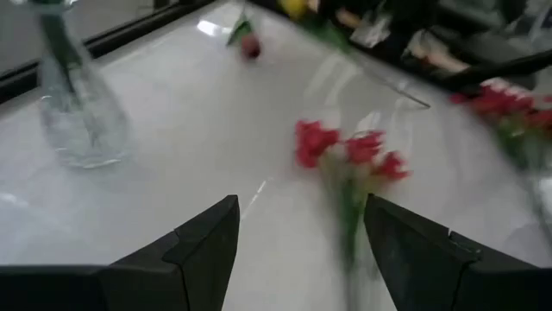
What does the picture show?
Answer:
A blurry wrist-camera view shows a gripper over a pale, shiny surface with several flowers and a clear glass vase.
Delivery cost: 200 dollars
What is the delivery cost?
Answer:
The delivery cost is 200 dollars.
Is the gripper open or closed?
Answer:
It is open.
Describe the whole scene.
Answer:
Two dark gripper fingers reach in from the bottom over a glossy, whitish surface. Red flowers with green stems lie in front of them and at the right, and a clear glass vase with stems visible in it is at the upper left. More flowers and dark, blurry items are along the top.
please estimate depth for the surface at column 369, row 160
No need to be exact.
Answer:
34 centimetres
